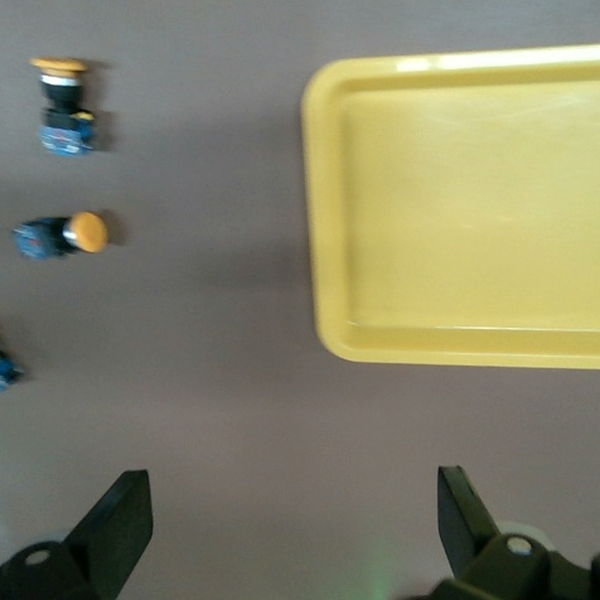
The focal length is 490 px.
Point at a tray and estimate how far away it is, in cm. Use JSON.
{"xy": [518, 206], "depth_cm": 41.3}
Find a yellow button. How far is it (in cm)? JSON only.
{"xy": [87, 227], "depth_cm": 45.5}
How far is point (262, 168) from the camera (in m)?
0.433
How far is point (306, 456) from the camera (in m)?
0.562
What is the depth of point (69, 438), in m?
0.609
